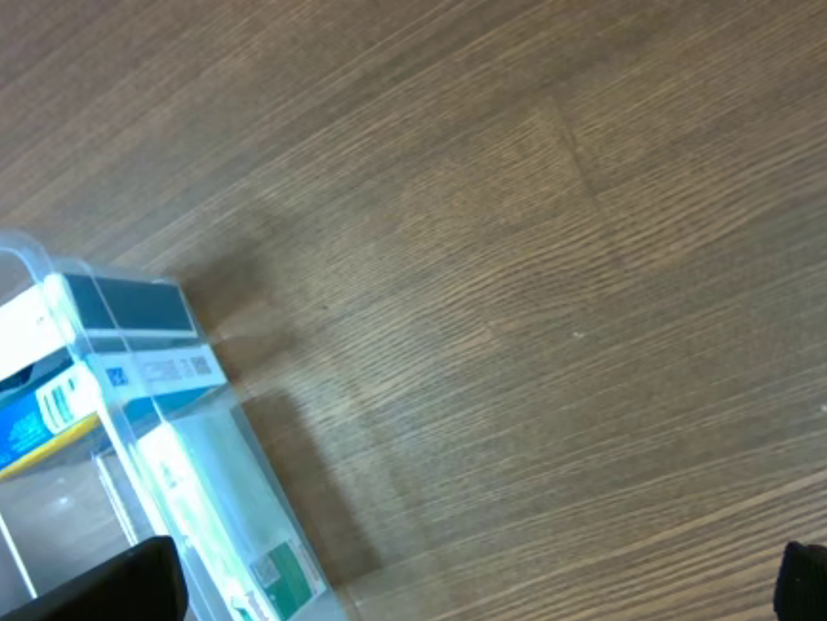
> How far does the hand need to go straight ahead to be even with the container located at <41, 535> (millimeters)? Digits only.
237
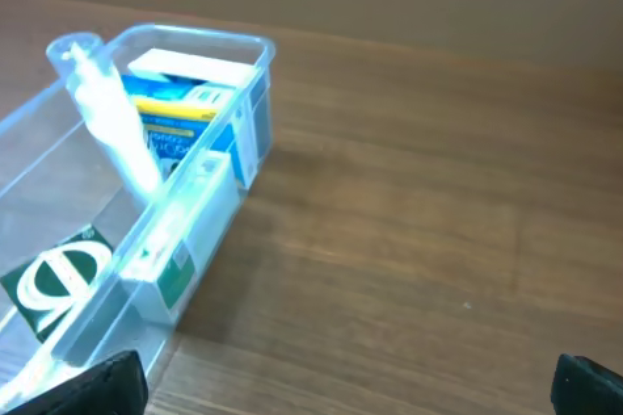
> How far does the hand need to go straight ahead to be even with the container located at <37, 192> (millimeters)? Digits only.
220
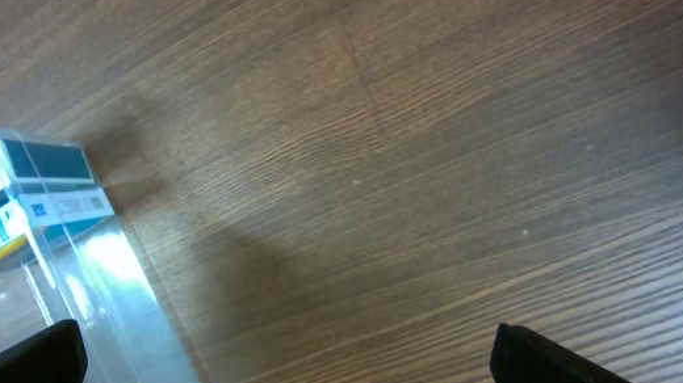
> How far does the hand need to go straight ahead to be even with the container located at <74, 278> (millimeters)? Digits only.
180
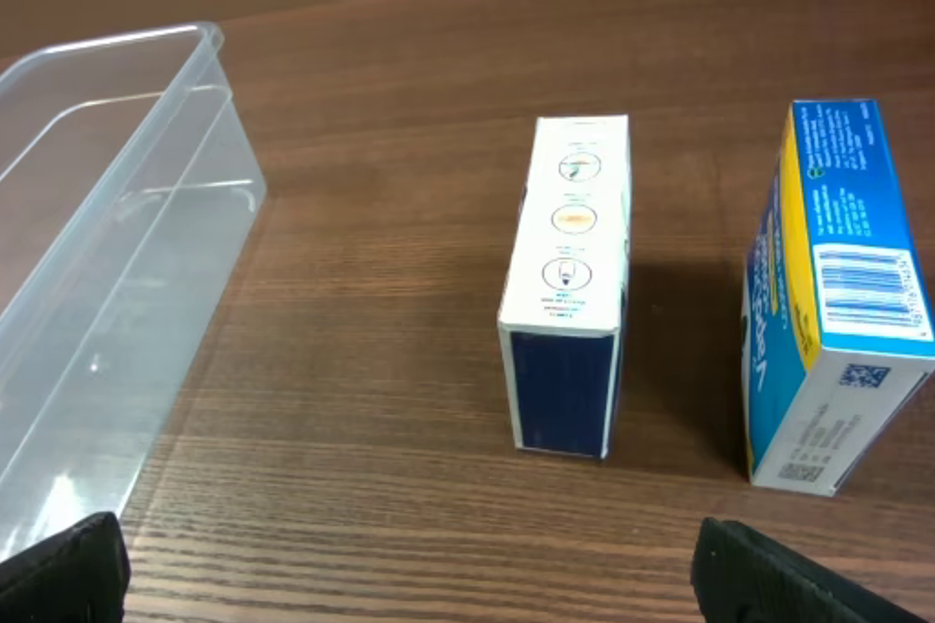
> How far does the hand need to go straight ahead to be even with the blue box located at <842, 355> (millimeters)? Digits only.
59
